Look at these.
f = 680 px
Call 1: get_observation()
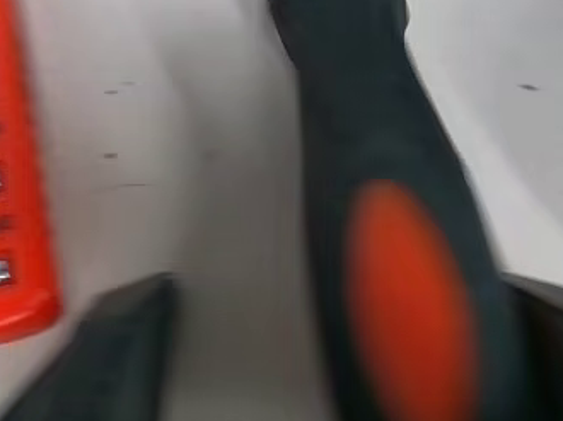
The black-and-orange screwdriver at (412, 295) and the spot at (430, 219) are 10 mm apart.
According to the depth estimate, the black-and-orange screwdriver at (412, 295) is 79 mm from the camera.
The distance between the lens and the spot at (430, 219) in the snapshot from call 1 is 81 mm.
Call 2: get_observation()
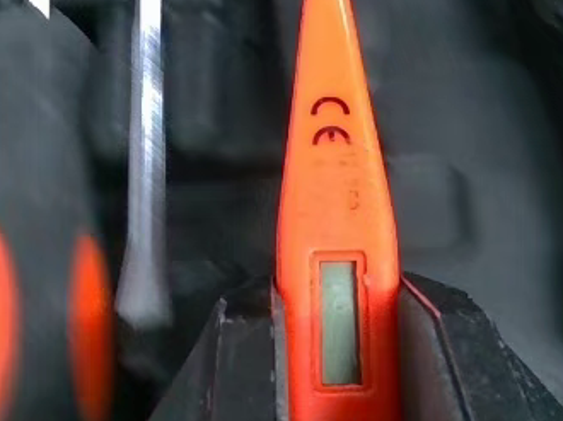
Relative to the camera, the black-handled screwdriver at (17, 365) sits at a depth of 100 mm.
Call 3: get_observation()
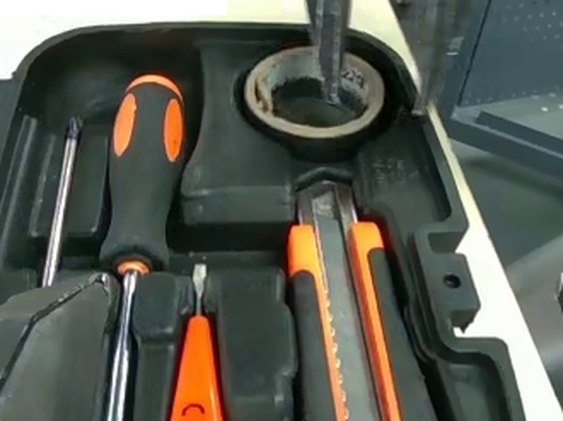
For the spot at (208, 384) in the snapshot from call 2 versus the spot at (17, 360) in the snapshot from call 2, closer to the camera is the spot at (208, 384) in the snapshot from call 2.
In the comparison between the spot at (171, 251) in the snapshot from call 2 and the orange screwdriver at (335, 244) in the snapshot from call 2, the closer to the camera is the orange screwdriver at (335, 244) in the snapshot from call 2.
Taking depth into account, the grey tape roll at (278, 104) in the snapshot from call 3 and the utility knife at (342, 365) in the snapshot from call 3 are 104 mm apart.
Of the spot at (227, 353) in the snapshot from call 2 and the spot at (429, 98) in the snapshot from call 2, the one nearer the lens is the spot at (227, 353) in the snapshot from call 2.
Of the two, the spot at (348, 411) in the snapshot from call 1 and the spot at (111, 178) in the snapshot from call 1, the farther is the spot at (111, 178) in the snapshot from call 1.
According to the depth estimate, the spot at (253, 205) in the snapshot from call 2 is 129 mm from the camera.
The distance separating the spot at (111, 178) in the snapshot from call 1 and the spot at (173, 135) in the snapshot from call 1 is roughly 12 mm.
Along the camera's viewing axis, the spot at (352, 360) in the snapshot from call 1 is 80 mm out.
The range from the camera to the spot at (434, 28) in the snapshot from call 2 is 148 mm.
